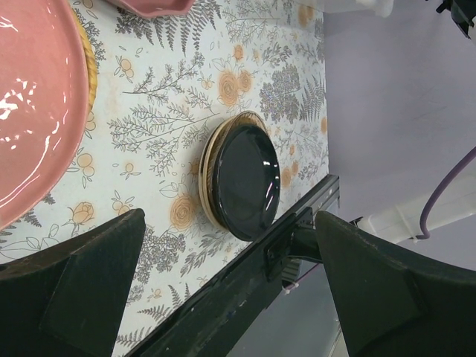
Input: Along the line the hand is pointing, how far ahead of the fingertips does the black plate at x=245, y=190 lie?
Output: Approx. 155mm.
Input: Horizontal alignment with the black plate at x=245, y=190 requires moving which way, left or right?
Output: Right.
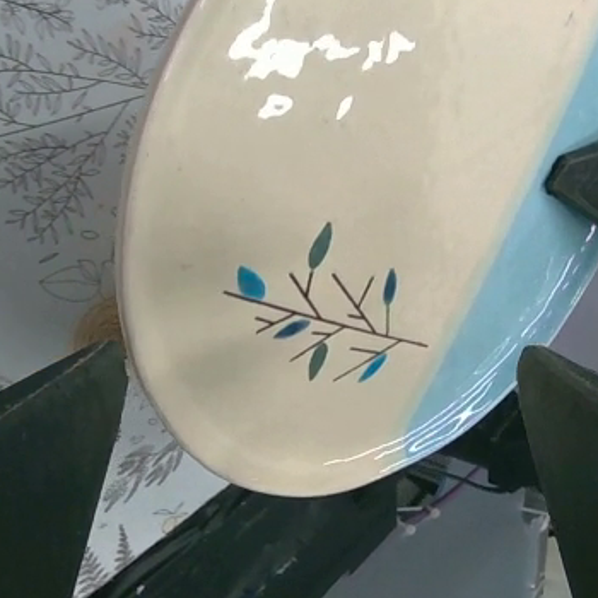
Input: Along the line the hand is pointing, how far ahead of the fingertips does the plate at x=349, y=252 lie?
Output: Approx. 48mm.
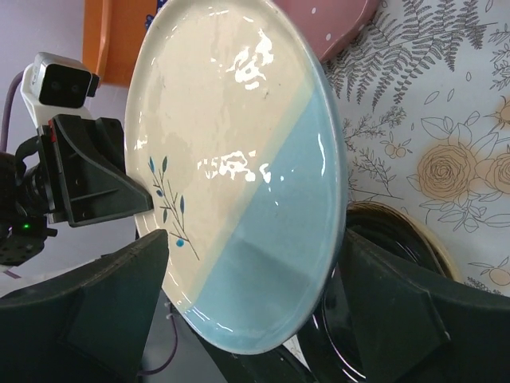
Input: Along the line the hand is pointing, how far ahead of the fingertips does the pink dotted plate at x=330, y=24 lie?
Output: Approx. 243mm.
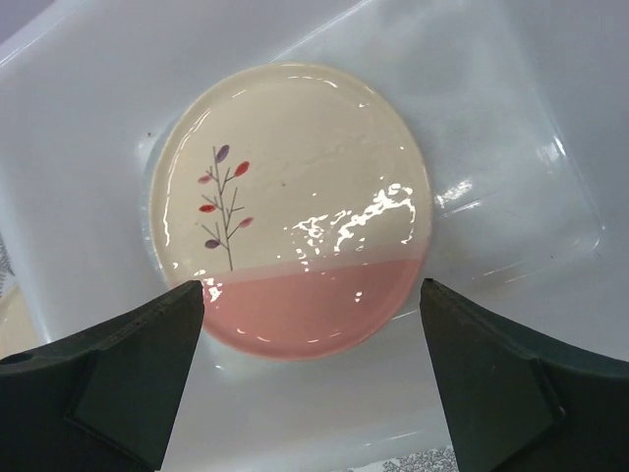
Input: Along the line the hand is pointing, how far ahead of the fingertips does the plate at x=291, y=199 lie?
Output: Approx. 116mm.
